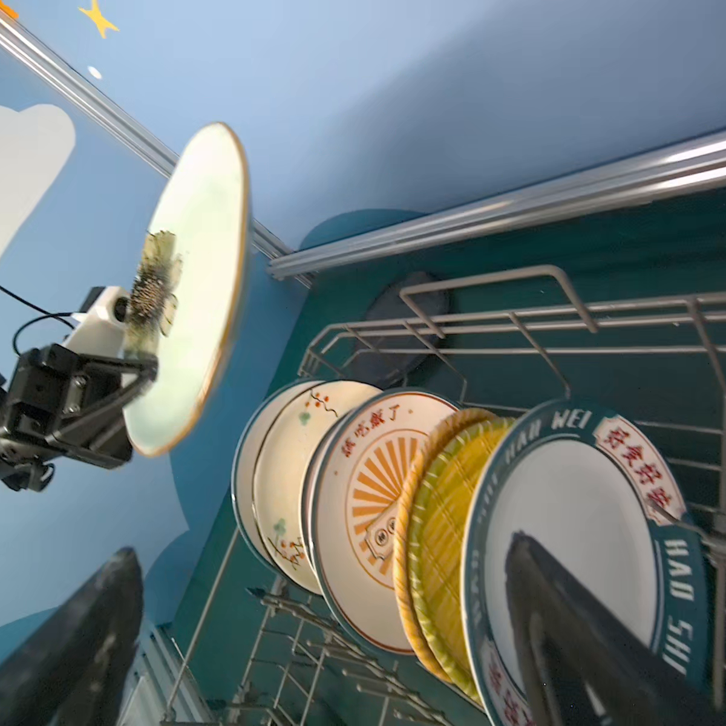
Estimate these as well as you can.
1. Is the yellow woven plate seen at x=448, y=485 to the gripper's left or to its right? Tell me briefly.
Right, as far as I can tell.
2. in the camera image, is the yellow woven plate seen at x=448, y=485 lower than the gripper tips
No.
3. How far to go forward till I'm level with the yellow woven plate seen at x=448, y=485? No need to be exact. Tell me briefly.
Looks like 15 centimeters.
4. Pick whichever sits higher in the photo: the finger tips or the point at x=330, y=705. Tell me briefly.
The finger tips are higher in the photo.
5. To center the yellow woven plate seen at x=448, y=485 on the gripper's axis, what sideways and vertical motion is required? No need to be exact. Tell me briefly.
It's 10 centimeters to the right and 14 centimeters down.
